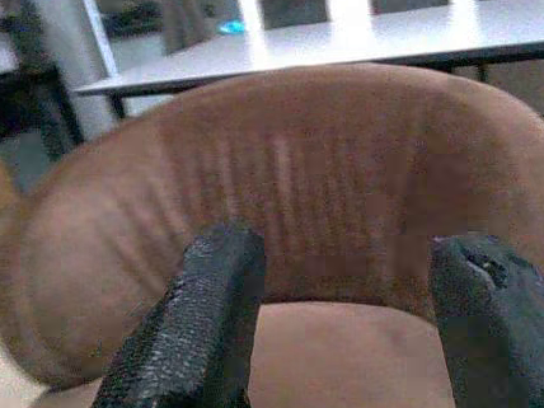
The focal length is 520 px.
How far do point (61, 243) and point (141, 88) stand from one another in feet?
1.479

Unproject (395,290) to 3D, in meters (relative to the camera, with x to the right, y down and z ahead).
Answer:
(0.193, 0.134, 0.794)

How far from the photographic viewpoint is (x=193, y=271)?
3.08 inches

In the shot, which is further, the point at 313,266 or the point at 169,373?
the point at 313,266

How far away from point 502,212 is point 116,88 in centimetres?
86.6

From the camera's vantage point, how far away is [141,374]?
0.201 feet

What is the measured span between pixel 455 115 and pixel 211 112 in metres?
0.395

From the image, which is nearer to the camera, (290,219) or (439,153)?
(439,153)

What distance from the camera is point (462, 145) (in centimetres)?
66.2

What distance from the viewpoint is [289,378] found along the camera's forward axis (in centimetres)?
68.5

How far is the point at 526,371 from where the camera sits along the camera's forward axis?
6.0 cm

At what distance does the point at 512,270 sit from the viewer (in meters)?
0.077

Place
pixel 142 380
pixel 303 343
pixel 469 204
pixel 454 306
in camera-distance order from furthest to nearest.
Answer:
pixel 303 343
pixel 469 204
pixel 454 306
pixel 142 380

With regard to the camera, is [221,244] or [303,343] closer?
[221,244]

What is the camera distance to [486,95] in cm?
70.1

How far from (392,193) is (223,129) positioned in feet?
0.982

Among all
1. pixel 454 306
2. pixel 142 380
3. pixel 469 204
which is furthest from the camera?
pixel 469 204

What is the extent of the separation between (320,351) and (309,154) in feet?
0.986

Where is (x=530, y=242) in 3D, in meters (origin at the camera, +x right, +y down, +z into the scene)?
(0.280, 0.041, 0.543)

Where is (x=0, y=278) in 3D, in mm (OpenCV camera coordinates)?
(-377, 105, 751)

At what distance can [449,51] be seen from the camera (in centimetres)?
84.5

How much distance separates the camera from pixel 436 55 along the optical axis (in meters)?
0.853
